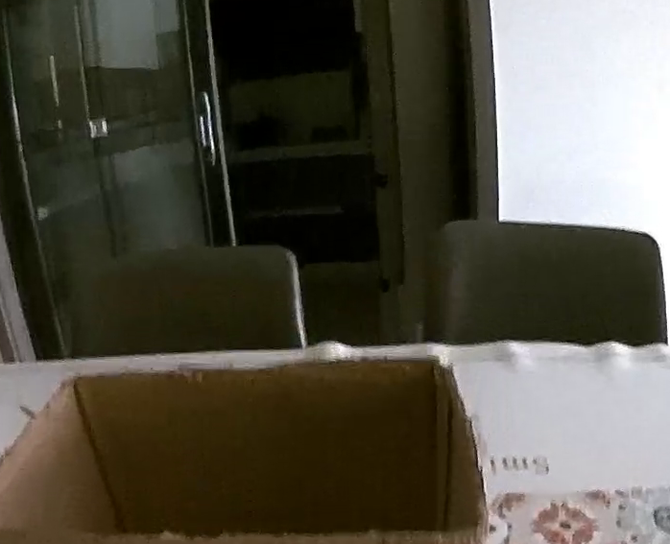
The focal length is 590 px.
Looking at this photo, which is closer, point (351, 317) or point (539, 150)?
point (539, 150)

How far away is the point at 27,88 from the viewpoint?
5.350ft

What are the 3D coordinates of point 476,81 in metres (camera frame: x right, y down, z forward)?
(0.344, -0.490, 1.403)

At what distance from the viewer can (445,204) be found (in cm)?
172.0

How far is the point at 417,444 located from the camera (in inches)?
13.45

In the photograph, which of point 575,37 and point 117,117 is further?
point 117,117

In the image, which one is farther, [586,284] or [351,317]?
[351,317]

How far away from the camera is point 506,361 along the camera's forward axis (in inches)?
26.37

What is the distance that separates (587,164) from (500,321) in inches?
30.68

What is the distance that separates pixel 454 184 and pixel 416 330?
1.561ft

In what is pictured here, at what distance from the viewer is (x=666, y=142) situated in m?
1.387

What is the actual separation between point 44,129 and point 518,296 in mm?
1504

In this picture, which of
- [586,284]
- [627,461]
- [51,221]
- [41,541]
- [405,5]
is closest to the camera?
[41,541]

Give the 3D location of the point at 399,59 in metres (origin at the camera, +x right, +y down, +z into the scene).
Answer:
(0.182, -0.619, 1.626)

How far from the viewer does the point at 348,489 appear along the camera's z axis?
355 millimetres

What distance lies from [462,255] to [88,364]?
1.873 ft

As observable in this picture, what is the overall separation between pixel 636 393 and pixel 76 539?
1.863 ft

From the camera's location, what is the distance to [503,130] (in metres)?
1.429

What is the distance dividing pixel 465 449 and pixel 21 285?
1.901 meters

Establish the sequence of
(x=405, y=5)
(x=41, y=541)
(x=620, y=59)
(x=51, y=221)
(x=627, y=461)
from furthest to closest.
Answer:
1. (x=51, y=221)
2. (x=405, y=5)
3. (x=620, y=59)
4. (x=627, y=461)
5. (x=41, y=541)

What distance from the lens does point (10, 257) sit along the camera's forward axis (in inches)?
69.22

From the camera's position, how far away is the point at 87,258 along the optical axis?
1.777m

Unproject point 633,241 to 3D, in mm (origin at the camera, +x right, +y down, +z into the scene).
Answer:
(459, -69, 843)
